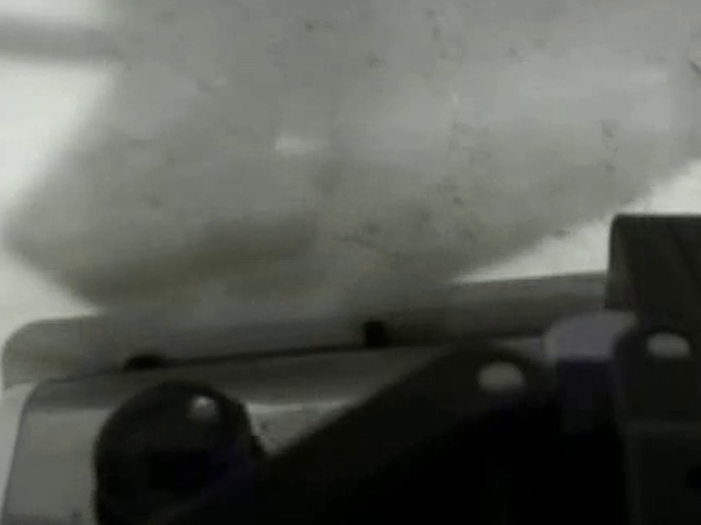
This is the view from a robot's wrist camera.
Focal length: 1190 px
### How far is the spot at [516, 220] from me, looking through this camera? (Unit: cm) Format: JSON
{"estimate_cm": 23.8}

### The spot at [524, 381] further away than the spot at [558, 34]? Format: JSON
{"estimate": false}

### how far away is the spot at [386, 327] from the camera in this shot
(Unit: cm) Format: JSON
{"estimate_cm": 26.1}

### Along the viewing direction, how far away is the spot at [677, 187]? (Unit: cm) Format: JSON
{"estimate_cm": 23.3}

